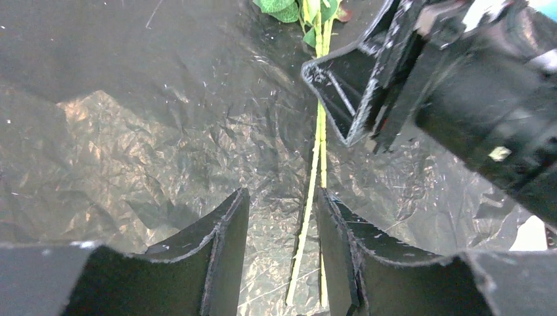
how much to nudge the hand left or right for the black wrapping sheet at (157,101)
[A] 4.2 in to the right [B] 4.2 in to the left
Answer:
[B]
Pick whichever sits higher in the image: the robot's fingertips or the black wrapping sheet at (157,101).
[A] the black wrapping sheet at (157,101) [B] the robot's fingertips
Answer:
[A]
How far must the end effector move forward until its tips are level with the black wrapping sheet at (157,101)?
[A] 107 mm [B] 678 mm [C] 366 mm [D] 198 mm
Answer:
[A]
